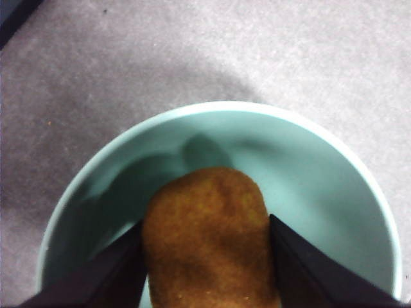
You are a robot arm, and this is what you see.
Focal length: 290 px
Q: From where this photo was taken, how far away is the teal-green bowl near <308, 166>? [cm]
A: Looks like 11.8 centimeters.
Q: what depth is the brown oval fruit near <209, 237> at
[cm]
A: 9.2 centimeters.
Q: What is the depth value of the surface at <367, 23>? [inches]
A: Estimated at 6.2 inches.
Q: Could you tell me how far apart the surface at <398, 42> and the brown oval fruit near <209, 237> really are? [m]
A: I get 0.152 meters.
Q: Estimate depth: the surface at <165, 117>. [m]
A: Around 0.091 meters.
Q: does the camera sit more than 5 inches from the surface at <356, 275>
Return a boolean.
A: false
